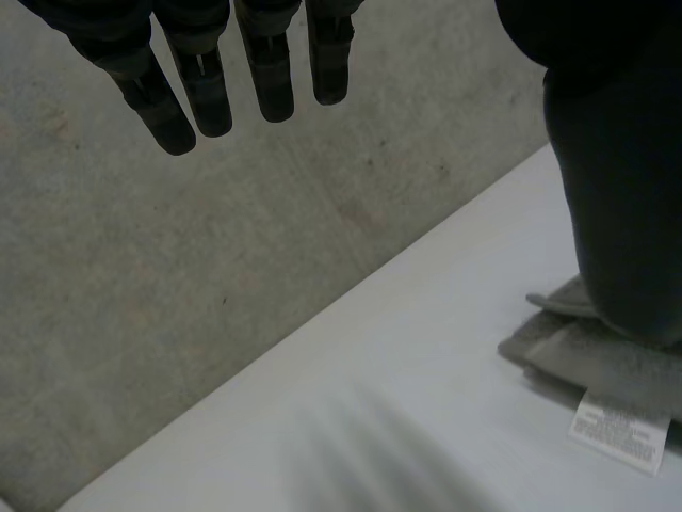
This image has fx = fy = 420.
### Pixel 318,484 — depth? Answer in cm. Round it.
34

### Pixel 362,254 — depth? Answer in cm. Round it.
68

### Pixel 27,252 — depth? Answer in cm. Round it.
52

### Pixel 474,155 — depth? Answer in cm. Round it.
74

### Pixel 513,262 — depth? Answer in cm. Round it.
48

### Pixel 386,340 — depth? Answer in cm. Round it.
48

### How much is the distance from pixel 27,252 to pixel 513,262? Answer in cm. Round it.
59

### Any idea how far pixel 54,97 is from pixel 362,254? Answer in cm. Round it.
47

